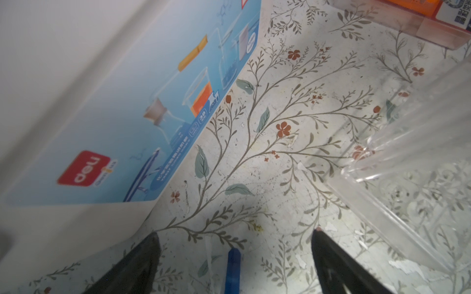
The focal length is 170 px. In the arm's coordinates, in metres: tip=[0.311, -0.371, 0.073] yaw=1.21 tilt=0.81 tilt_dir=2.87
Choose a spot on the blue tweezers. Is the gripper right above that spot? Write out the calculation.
Blue tweezers: at (233, 270)
Where the gripper would land: (240, 231)
Offset right in the image ≈ -0.006 m
Offset up in the image ≈ -0.027 m
Image right, in the arm's axes = (cos(yaw), sin(yaw)) = (cos(1.21), sin(1.21)) = (0.353, 0.936)
Image up, in the arm's axes = (-sin(yaw), cos(yaw)) = (-0.936, 0.353)
Move = offset right * image right + offset up * image up = -0.006 * (0.353, 0.936) + (-0.027) * (-0.936, 0.353) = (0.023, -0.015) m
Goal = tip + move = (0.311, -0.371) + (0.023, -0.015) = (0.334, -0.386) m
Distance to move = sqrt(0.023^2 + (-0.015)^2) = 0.027 m
Lined up (within 0.02 m)? 0.027 >= 0.02, so no
